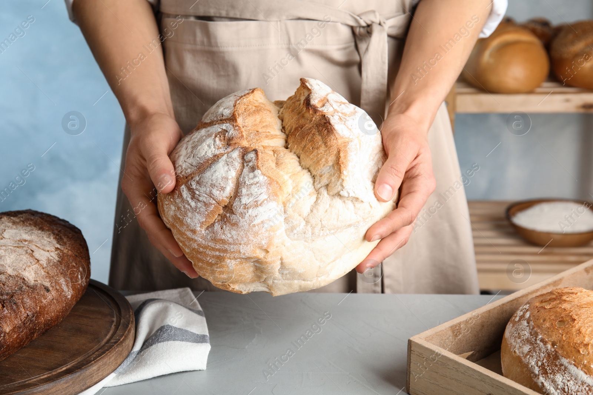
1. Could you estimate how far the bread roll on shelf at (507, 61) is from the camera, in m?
approximately 1.334 m
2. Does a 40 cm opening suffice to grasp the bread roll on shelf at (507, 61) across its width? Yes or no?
yes
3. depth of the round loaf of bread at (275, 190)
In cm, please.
approximately 74.8 cm
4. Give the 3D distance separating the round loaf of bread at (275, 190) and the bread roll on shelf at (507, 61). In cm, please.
approximately 74.4 cm
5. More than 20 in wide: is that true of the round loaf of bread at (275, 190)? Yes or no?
no
